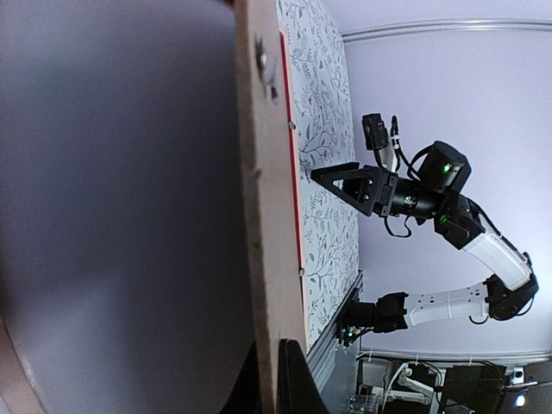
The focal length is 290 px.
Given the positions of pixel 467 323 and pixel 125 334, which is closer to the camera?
pixel 125 334

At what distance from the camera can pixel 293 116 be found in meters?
0.39

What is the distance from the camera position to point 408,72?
74.8 cm

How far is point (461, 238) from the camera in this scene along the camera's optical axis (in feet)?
1.31

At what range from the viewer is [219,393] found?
21.0 cm

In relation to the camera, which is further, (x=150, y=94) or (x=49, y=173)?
(x=150, y=94)

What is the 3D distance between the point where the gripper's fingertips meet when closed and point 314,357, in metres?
0.43

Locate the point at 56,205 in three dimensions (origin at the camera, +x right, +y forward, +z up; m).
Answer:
(-0.107, 0.118, -0.001)

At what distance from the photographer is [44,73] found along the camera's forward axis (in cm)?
10.7

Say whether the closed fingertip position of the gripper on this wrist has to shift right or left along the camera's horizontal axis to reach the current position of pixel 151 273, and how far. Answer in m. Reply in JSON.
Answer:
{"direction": "left", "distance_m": 0.076}

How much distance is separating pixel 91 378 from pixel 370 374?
3.463 feet

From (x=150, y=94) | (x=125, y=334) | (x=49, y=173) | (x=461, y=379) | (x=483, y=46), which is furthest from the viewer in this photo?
(x=461, y=379)

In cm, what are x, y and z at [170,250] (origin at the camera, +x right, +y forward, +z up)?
(-6.7, 18.3, -3.1)

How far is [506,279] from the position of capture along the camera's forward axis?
0.41 m

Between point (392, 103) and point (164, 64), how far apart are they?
760 millimetres

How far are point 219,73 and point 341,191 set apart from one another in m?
0.23

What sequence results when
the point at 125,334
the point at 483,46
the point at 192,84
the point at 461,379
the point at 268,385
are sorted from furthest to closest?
the point at 461,379 → the point at 483,46 → the point at 192,84 → the point at 125,334 → the point at 268,385

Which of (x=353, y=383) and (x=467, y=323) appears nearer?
(x=467, y=323)

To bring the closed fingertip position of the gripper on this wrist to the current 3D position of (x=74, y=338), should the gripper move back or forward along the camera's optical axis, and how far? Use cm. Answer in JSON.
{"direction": "forward", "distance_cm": 2.4}

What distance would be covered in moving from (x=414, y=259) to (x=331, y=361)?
40.1 cm

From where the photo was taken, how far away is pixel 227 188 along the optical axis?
242 mm

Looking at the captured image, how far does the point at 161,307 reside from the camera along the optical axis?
0.554ft

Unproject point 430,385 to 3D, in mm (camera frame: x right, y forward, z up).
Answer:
(524, 754, -607)

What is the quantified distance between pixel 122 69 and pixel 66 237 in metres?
0.10

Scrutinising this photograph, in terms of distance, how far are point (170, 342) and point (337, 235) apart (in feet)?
1.53

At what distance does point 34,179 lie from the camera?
0.11 metres

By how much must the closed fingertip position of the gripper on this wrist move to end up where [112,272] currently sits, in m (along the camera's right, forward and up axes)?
(-0.090, 0.051, 0.013)
